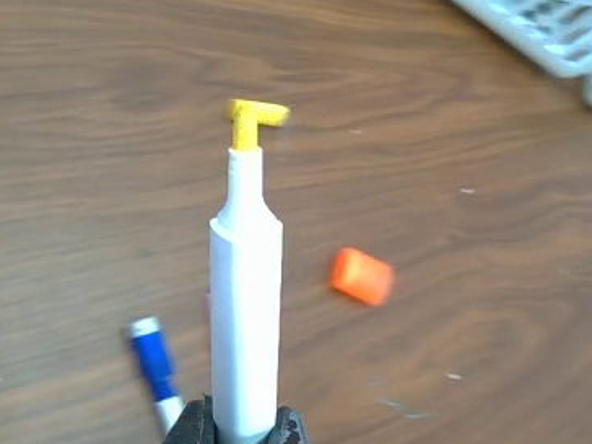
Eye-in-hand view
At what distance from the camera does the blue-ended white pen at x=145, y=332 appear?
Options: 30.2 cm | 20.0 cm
30.2 cm
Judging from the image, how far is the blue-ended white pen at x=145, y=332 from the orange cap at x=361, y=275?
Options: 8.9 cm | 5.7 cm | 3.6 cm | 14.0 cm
14.0 cm
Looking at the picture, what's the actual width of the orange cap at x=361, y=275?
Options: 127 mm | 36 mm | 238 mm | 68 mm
36 mm
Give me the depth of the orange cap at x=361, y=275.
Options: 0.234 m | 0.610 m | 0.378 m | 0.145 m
0.378 m
